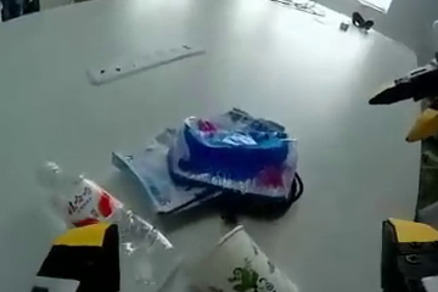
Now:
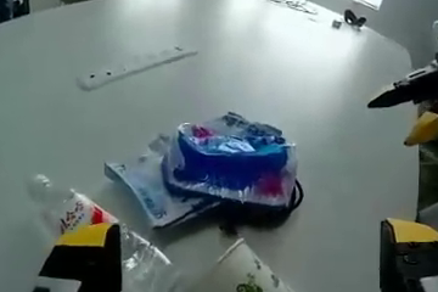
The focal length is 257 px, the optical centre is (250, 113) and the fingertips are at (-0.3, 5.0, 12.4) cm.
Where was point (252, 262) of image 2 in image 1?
[249, 247]
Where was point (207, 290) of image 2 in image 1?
[206, 273]
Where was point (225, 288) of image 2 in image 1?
[223, 272]
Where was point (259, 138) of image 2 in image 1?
[262, 133]
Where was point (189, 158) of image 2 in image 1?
[194, 149]
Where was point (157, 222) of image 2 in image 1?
[161, 208]
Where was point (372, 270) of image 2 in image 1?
[373, 269]
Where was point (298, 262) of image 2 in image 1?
[296, 252]
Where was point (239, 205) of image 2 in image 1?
[240, 195]
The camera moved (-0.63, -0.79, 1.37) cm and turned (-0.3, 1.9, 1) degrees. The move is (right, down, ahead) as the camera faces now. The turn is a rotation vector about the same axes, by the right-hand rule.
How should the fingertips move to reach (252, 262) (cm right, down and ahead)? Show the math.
Same point in image 1: (249, 247)
Lens distortion: too large to triangulate
Depth ≈ 18.3 cm
Right of the camera ≈ 0.2 cm
Down from the camera ≈ 12.1 cm
From the fingertips = (right, down, depth) - fingertips = (0.2, 12.1, 18.3) - (-0.3, 5.0, 12.4) = (0.5, 7.1, 5.9) cm
Between the fingers? no
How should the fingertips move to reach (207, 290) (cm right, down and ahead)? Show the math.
Same point in image 1: (206, 273)
Lens distortion: too large to triangulate
Depth ≈ 15.9 cm
Right of the camera ≈ -3.3 cm
Down from the camera ≈ 13.4 cm
From the fingertips = (right, down, depth) - fingertips = (-3.3, 13.4, 15.9) - (-0.3, 5.0, 12.4) = (-3.0, 8.4, 3.5) cm
Between the fingers? no
